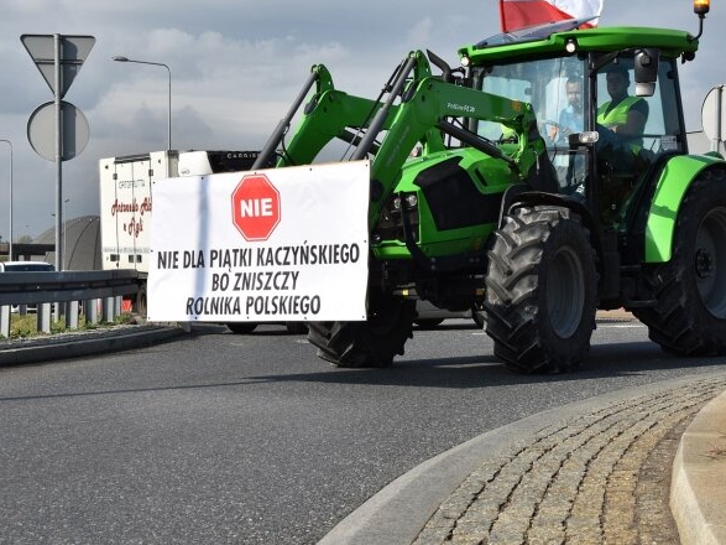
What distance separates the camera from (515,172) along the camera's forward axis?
1165cm

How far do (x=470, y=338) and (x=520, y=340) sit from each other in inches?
219

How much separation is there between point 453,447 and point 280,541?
2339mm

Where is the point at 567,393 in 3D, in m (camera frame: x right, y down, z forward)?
(1.50, 0.88, 9.61)

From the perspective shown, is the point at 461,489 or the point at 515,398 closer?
the point at 461,489

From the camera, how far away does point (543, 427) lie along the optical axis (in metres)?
7.57

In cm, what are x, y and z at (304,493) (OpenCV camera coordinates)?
(-26, 100, 592)

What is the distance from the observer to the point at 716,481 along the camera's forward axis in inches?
182

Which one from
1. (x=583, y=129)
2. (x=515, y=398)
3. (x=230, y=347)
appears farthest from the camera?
(x=230, y=347)

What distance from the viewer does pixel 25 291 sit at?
50.4ft

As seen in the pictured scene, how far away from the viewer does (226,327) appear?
19851mm

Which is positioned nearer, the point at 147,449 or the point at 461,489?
the point at 461,489

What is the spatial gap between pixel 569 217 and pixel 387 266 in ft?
5.21

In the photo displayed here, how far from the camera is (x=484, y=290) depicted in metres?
11.2

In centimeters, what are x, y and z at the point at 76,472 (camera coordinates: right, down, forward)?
(-141, 98, 642)

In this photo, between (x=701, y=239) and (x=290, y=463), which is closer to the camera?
(x=290, y=463)

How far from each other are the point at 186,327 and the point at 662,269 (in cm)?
783

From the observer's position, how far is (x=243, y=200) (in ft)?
35.5

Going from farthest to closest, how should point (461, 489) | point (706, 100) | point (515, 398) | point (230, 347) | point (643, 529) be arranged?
point (706, 100), point (230, 347), point (515, 398), point (461, 489), point (643, 529)

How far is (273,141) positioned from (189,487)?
226 inches

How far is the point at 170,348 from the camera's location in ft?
50.2

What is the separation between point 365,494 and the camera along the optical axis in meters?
5.92

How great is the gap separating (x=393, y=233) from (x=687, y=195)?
3.16m
